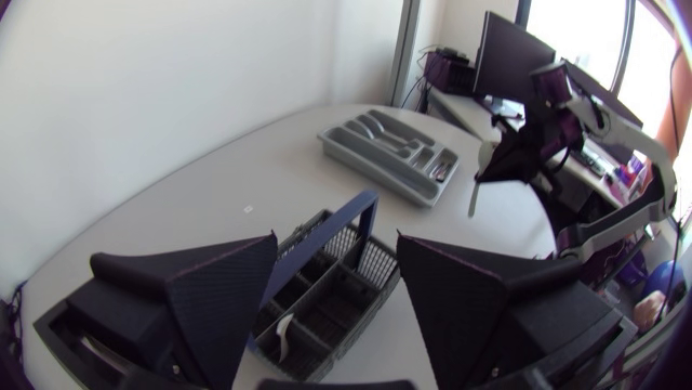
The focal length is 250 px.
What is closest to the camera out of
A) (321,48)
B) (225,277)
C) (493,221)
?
(225,277)

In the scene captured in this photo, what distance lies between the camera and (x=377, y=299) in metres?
0.271

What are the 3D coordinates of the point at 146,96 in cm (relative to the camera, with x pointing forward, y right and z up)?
(43.2, -45.0, 18.9)

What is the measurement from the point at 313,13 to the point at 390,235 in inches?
29.41

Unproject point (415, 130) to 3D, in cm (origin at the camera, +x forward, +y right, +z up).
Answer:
(76.0, 26.0, 15.0)

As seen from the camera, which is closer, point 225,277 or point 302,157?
point 225,277

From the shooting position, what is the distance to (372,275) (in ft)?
1.253

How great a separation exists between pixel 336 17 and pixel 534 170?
86.7 centimetres

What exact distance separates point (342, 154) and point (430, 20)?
160.1 cm

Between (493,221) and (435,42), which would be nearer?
(493,221)

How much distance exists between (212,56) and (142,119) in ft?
0.799

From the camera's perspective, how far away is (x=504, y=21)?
0.827 meters

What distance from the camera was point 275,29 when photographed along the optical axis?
0.639m

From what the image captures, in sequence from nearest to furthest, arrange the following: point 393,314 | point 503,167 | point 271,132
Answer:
1. point 503,167
2. point 393,314
3. point 271,132

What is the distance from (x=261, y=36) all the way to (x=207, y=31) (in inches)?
7.07

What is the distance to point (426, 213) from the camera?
1.802ft

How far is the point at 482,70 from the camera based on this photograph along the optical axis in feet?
3.271

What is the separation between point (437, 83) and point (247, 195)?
4.045 ft

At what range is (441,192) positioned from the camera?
566mm

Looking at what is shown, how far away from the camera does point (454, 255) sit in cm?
6.5

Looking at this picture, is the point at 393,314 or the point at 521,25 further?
the point at 521,25

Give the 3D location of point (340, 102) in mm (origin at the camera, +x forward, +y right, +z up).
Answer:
(1108, 20, 346)

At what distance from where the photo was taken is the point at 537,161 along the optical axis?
239 millimetres
